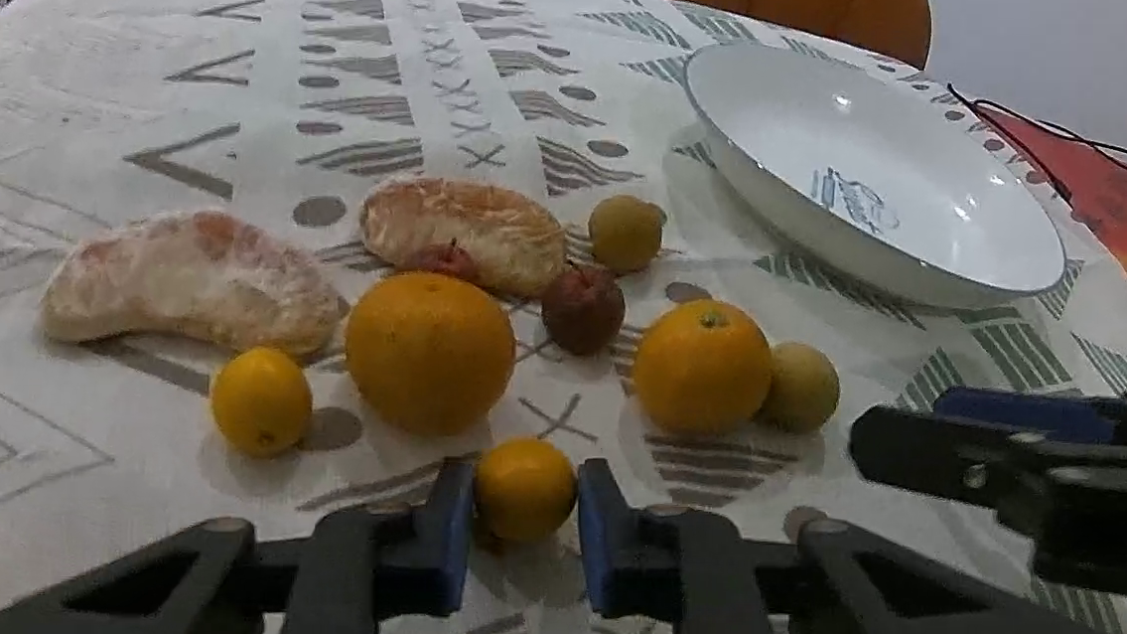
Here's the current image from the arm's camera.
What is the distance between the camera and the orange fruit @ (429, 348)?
17 cm.
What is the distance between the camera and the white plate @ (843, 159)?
37 cm.
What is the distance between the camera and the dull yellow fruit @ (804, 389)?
21 cm.
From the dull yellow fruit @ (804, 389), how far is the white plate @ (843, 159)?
21 cm.
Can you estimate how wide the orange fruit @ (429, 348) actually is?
4 cm.
